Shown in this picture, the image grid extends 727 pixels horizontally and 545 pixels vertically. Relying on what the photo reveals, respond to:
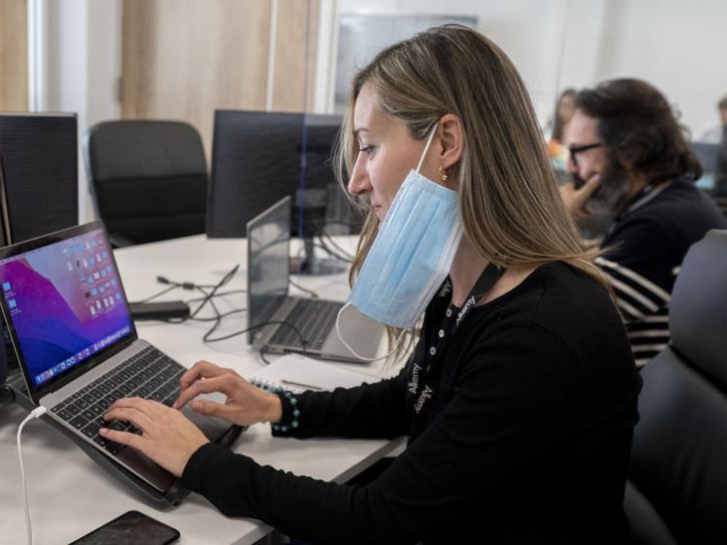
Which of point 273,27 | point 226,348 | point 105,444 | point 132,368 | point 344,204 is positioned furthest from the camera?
point 273,27

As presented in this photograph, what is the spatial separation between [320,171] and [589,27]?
9.77 feet

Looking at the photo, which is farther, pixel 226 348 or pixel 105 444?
pixel 226 348

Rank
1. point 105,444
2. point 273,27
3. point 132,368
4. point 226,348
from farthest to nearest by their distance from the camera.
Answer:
point 273,27 → point 226,348 → point 132,368 → point 105,444

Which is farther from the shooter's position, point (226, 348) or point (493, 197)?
point (226, 348)

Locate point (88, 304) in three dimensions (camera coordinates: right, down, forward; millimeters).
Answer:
(-415, 49, 1188)

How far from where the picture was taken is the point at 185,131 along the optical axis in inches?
113

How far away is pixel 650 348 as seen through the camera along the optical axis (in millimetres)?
1843

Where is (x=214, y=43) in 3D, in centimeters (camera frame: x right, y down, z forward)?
(-76, -117, 407)

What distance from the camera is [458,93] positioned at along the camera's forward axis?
41.0 inches

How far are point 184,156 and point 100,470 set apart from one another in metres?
1.94

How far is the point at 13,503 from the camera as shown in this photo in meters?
0.95

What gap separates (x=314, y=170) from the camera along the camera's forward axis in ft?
7.10

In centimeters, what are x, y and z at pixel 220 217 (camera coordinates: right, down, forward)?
(-38, -14, 210)

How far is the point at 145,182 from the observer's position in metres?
2.70

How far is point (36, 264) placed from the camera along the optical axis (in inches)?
42.3

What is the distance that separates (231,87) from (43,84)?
0.99m

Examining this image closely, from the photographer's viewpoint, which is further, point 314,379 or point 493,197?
point 314,379

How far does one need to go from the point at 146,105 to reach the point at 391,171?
349cm

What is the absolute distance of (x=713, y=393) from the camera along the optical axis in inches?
43.3

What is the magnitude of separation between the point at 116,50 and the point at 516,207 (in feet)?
12.1

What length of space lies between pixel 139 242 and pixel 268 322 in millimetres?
1271

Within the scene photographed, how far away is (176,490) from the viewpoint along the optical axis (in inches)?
38.4
